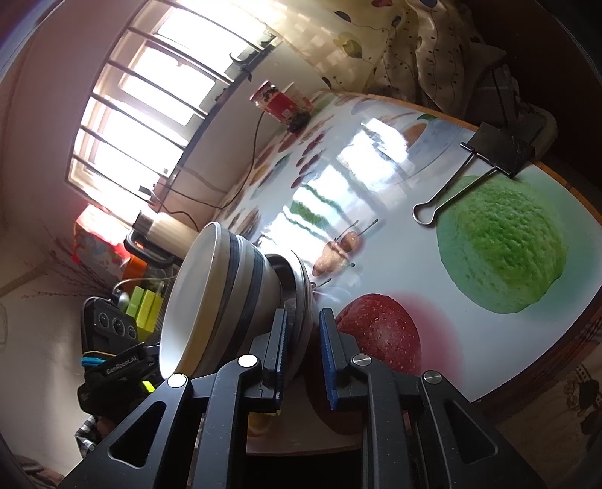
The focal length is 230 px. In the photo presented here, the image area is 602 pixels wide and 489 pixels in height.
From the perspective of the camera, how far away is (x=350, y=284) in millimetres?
155

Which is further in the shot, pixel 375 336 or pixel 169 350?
pixel 169 350

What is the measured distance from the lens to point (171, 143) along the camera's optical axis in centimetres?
65.4

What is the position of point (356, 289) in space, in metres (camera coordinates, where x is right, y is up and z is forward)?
(0.037, -0.022, 0.148)

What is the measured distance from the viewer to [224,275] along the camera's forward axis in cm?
10.4

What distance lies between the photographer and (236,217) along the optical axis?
0.491m

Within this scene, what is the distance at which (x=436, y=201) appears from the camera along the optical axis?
126 millimetres

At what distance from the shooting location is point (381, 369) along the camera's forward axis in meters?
0.070

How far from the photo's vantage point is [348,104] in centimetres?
32.2

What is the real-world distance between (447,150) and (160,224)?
2.366ft

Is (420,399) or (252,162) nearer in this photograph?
(420,399)

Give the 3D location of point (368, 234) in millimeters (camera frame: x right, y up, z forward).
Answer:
(49, 15, 163)

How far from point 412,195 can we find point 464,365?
0.116m

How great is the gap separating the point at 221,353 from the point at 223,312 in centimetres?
2.1

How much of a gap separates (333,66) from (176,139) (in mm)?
575

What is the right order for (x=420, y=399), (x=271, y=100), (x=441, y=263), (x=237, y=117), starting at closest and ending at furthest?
1. (x=420, y=399)
2. (x=441, y=263)
3. (x=271, y=100)
4. (x=237, y=117)

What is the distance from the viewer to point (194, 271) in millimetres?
177
